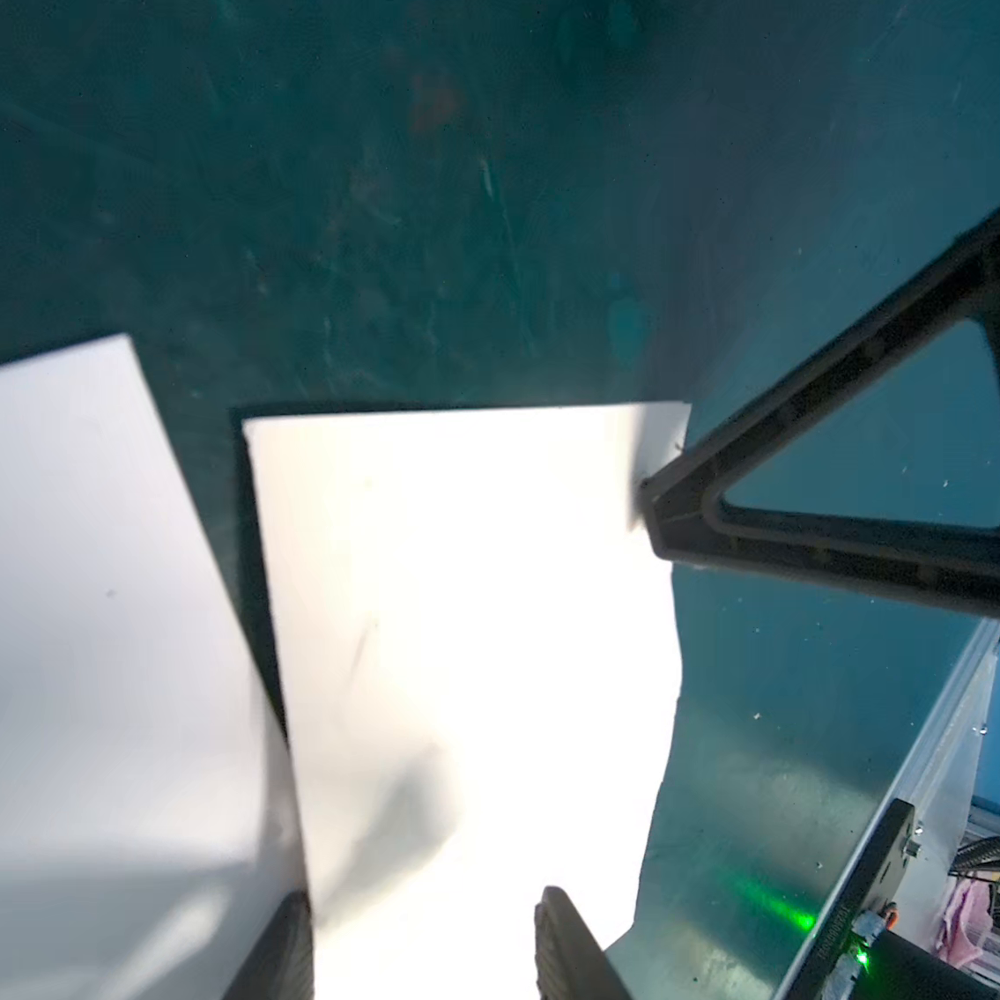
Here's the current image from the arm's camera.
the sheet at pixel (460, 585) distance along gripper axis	0.029 metres
